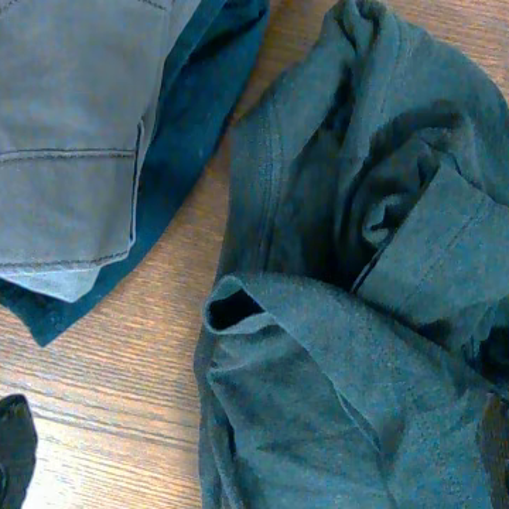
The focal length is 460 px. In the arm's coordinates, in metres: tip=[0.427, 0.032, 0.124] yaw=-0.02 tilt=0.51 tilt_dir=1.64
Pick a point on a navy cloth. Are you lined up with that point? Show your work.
Navy cloth: pixel (183, 156)
Going straight down, the gripper lands at: (270, 337)
Offset right in the image ≈ -0.042 m
Offset up in the image ≈ 0.086 m
Image right, in the arm's axes = (cos(yaw), sin(yaw)) = (cos(-0.02), sin(-0.02)) = (1.000, -0.020)
Image up, in the arm's axes = (-sin(yaw), cos(yaw)) = (0.020, 1.000)
Move = offset right × image right + offset up × image up = -0.042 × (1.000, -0.020) + 0.086 × (0.020, 1.000) = (-0.040, 0.087) m
New position = tip + move = (0.427, 0.032) + (-0.040, 0.087) = (0.387, 0.119) m
Distance to move = √((-0.040)² + 0.087²) = 0.096 m
Lined up (within 0.02 m)? 0.096 ≥ 0.02, so no
